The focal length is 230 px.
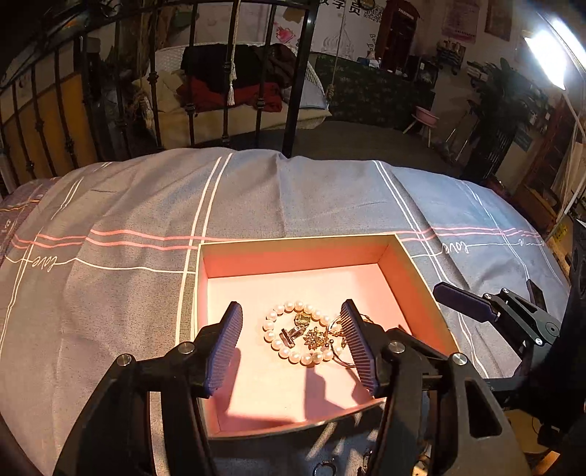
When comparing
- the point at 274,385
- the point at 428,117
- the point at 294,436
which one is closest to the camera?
the point at 294,436

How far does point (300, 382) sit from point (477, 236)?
1.311ft

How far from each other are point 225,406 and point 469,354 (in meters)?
0.257

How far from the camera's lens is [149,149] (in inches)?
41.83

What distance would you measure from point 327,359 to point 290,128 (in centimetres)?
75.8

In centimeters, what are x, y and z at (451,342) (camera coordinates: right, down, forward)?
(13.6, 8.2, 14.4)

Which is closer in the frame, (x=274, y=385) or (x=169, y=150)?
(x=274, y=385)

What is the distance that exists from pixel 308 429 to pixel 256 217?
233 mm

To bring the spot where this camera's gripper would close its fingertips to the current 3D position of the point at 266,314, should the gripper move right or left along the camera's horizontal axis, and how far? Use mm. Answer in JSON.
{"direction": "left", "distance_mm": 24}

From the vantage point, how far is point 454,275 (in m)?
0.254

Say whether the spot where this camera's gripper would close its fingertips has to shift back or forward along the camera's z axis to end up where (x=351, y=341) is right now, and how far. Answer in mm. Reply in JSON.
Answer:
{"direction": "back", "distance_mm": 34}

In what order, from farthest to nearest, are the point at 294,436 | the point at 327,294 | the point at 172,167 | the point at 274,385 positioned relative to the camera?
the point at 172,167 > the point at 327,294 > the point at 274,385 > the point at 294,436

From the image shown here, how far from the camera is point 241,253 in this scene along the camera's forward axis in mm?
196

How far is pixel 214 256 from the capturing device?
19.0 cm

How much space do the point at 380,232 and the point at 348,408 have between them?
0.223 meters

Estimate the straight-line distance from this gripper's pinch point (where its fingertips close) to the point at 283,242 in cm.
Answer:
7.8

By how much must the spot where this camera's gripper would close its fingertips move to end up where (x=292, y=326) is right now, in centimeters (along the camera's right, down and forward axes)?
(0.0, 3.6, 6.1)

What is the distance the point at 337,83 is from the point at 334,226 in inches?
87.86

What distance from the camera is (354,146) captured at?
5.652 ft

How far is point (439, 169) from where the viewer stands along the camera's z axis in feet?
6.026

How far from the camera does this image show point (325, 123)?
1.992 m

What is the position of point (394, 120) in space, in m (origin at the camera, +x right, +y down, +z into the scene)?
(1.261, -1.561, 2.266)

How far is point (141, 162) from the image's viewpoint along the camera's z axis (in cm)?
29.9

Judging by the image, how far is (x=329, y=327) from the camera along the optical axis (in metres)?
0.194

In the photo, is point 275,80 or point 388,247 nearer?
point 388,247

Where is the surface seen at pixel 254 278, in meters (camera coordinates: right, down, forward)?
(-0.038, 0.031, 0.219)

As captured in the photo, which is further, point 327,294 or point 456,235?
point 456,235
